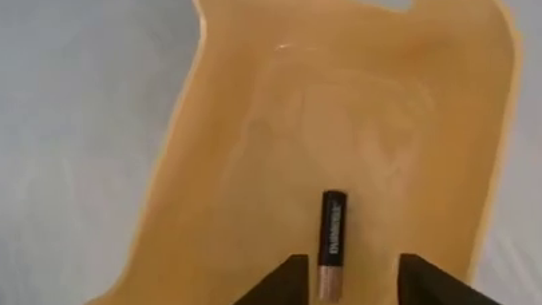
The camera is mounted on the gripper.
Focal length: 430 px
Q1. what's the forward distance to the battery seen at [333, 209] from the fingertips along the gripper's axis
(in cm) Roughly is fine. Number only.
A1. 6

